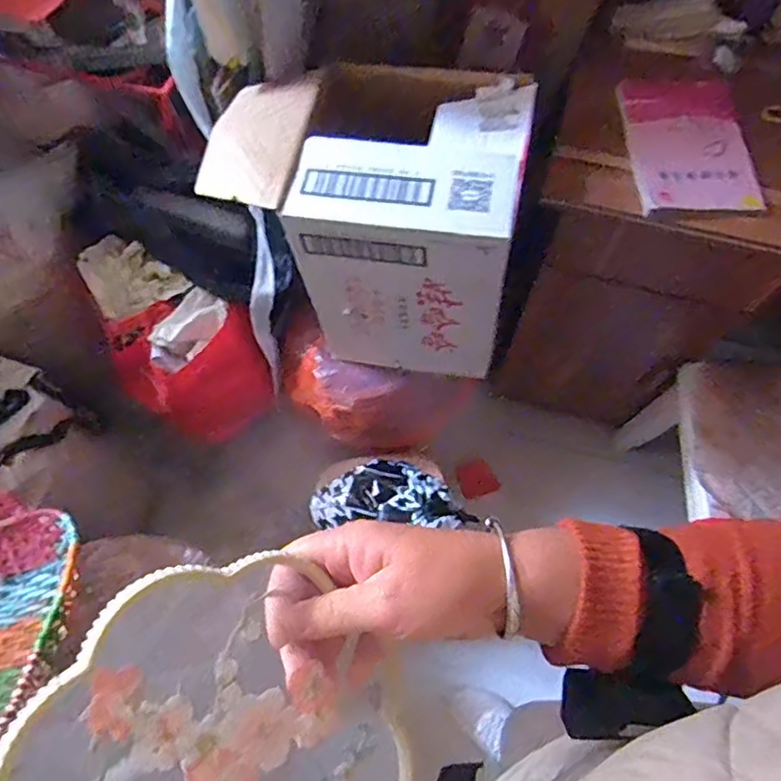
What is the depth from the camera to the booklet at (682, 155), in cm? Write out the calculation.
Edge pixels: (618, 84), (765, 209)
Real size parallel to the image plane: about 23.2 cm
Size in the image = sqrt((765 - 618)^2 + (209 - 84)^2) = 193 px
Focal length: about 590 px
Distance from the camera = focal length * real size / size in the image = 590 * 23.2 / 193 = 70.9 cm
